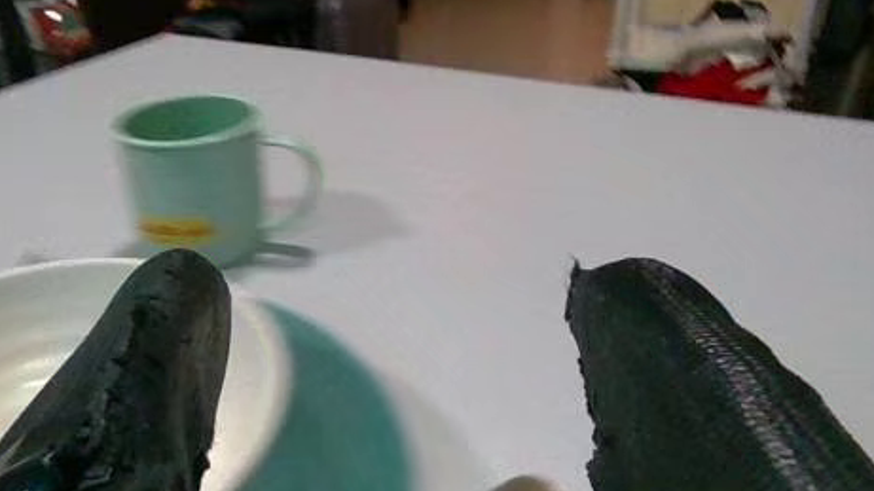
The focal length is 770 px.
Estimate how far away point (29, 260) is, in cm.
43.7
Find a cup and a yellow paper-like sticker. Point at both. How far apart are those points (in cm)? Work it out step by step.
Cup: at (188, 156), depth ≈ 38.1 cm
Yellow paper-like sticker: at (171, 232), depth ≈ 40.0 cm
Gap across the image ≈ 4.0 cm
Depth gap = 40.0 − 38.1 = 1.9 cm
Total distance = √(gap across the image² + depth gap²) = √(4.0² + 1.9²) = 4.4 cm
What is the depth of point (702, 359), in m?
0.073
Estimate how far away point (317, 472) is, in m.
0.260
